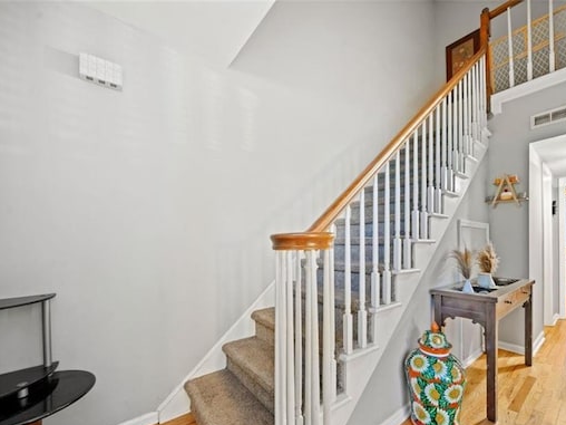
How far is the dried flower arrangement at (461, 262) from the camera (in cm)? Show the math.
Edge pixels: (455, 249), (469, 279)
Real size ≈ 25.9 cm
Size in the image = sqrt((469 - 455)^2 + (279 - 249)^2) = 33 px
Focal length ≈ 280 px
Distance from the camera = focal length * real size / size in the image = 280 * 25.9 / 33 = 219.8 cm
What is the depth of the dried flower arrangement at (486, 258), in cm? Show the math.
Edge pixels: (490, 241), (493, 274)
Real size ≈ 26.9 cm
Size in the image = sqrt((493 - 490)^2 + (274 - 241)^2) = 33 px
Distance from the camera = focal length * real size / size in the image = 280 * 26.9 / 33 = 228.2 cm
